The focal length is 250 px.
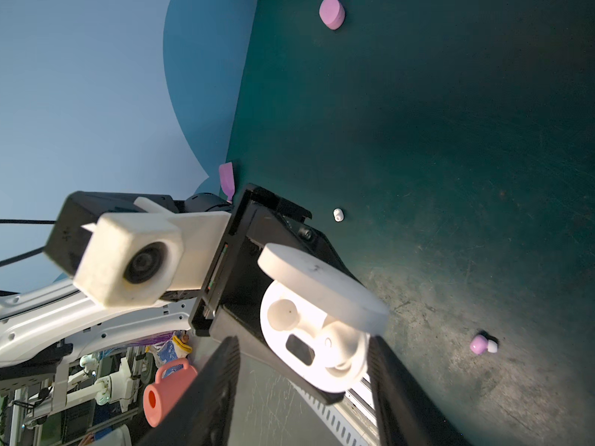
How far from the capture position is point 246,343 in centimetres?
14.5

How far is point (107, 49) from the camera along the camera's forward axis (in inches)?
21.04

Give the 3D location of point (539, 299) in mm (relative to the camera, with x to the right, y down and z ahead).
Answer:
(260, 76, 271)

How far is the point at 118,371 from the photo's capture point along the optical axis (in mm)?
1273

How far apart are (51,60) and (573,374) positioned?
2.998 feet

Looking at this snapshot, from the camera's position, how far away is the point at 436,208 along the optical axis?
0.34 meters

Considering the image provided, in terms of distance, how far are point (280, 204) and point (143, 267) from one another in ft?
0.31

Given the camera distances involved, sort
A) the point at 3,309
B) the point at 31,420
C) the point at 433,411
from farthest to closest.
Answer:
the point at 31,420
the point at 3,309
the point at 433,411

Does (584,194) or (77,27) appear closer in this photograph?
(584,194)

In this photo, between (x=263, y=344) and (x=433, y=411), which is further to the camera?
(x=263, y=344)

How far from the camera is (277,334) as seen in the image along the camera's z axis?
0.13 meters

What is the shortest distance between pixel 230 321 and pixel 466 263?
30.2 centimetres

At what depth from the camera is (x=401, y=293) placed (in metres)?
0.38

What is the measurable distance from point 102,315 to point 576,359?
520mm

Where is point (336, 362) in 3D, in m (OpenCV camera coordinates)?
(0.017, 0.055, 0.111)

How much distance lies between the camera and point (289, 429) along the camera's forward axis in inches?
20.81

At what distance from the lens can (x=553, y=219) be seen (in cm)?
26.2

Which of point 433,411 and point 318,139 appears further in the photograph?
point 318,139

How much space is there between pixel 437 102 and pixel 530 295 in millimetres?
249

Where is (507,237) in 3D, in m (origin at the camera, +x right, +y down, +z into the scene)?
(0.244, 0.015, 0.289)

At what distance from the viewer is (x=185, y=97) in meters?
0.66

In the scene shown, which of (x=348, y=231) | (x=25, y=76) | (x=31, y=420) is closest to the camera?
(x=348, y=231)
